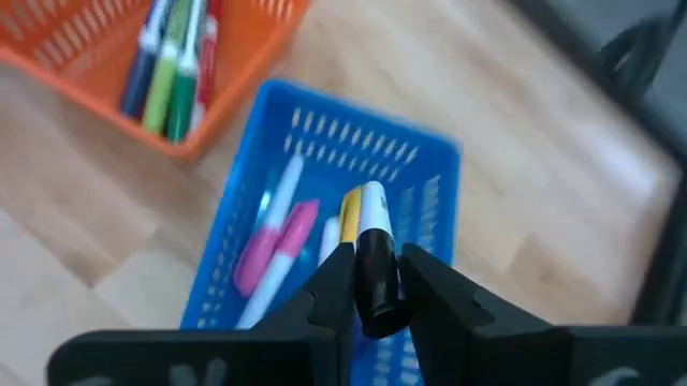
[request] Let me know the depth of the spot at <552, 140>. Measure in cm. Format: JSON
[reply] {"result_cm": 29}
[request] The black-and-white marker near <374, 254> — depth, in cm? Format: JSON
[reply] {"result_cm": 10}
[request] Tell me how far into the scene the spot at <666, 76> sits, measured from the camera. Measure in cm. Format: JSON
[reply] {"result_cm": 31}
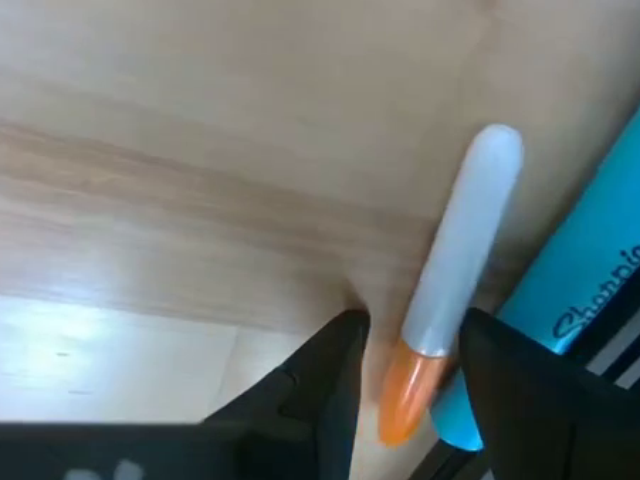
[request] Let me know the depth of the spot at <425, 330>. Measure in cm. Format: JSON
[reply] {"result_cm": 10}
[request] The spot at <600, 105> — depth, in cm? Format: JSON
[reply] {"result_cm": 8}
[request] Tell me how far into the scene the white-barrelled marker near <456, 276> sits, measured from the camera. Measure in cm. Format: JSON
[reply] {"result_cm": 9}
